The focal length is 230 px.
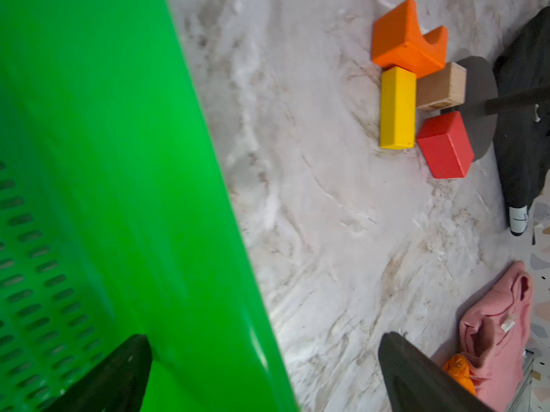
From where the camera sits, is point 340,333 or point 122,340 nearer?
point 122,340

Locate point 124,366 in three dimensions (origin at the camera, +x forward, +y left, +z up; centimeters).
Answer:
(7.2, 4.9, -4.9)

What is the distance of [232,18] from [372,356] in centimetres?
27.7

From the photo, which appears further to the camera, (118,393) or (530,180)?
(530,180)

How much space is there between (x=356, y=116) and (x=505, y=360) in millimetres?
495

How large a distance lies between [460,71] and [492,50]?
179 mm

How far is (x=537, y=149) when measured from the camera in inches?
15.41

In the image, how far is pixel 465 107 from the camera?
0.25 metres

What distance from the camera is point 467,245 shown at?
323 millimetres

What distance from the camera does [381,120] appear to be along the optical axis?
202 mm

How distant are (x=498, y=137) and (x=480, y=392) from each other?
0.32 m

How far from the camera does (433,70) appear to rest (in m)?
0.20

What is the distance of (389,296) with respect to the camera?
231mm

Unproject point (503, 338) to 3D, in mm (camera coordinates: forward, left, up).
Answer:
(382, -372, -203)

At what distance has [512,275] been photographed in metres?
0.41

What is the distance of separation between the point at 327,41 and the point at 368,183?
106 mm

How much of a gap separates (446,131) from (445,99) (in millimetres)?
26

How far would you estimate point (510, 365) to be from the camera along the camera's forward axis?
0.41m

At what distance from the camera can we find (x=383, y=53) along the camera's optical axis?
0.602 feet

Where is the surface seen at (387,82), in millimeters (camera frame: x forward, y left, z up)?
(196, -92, 95)

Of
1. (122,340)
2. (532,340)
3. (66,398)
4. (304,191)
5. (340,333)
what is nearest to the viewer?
(66,398)

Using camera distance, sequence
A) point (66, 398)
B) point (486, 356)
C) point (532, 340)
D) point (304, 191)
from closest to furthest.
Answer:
1. point (66, 398)
2. point (304, 191)
3. point (486, 356)
4. point (532, 340)
